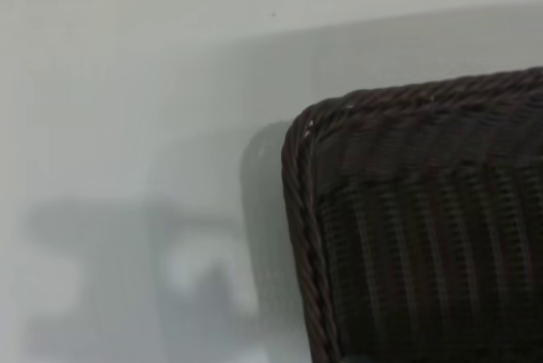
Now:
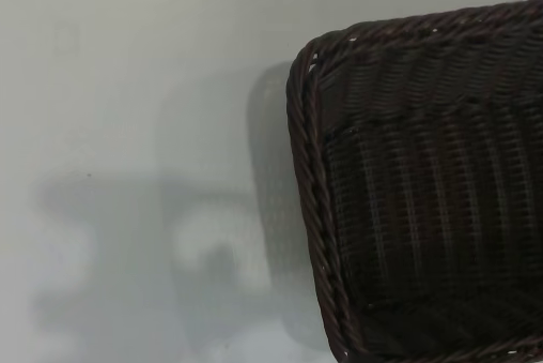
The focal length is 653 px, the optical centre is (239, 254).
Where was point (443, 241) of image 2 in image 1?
[439, 304]
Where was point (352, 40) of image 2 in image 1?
[349, 107]
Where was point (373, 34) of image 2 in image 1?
[370, 102]
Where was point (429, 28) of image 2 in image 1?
[426, 96]
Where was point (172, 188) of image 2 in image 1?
[164, 247]
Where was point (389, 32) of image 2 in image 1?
[387, 100]
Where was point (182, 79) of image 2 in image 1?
[176, 137]
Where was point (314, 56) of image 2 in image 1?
[310, 122]
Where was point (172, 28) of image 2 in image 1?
[167, 86]
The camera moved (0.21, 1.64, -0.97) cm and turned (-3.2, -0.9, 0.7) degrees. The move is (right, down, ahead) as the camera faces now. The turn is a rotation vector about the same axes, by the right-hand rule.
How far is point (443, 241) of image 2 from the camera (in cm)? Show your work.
In image 1: (439, 304)
Lens distortion: small
Without the rotation = (439, 304) rotated by (3.2, 0.9, -0.7) degrees = (450, 265)
Shift in y = 265 - 241 = 24 px
Pixels from centre = 265 - 254 = 11 px
Depth = (focal length · move down - pixels from centre · move ahead) / shift = (653 · 1.64 - 11 · (-0.97)) / 24 = (1070.92 - (-10.67)) / 24 = 1081.59 / 24 = 45.1 cm
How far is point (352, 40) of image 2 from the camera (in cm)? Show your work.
In image 1: (349, 107)
Lens distortion: small
Without the rotation = (349, 107) rotated by (3.2, 0.9, -0.7) degrees = (359, 66)
Shift in y = 66 - 40 = 26 px
Pixels from centre = 66 - 254 = -188 px
Depth = (focal length · move down - pixels from centre · move ahead) / shift = (653 · 1.64 - (-188) · (-0.97)) / 26 = (1070.92 - 182.36) / 26 = 888.56 / 26 = 34.2 cm
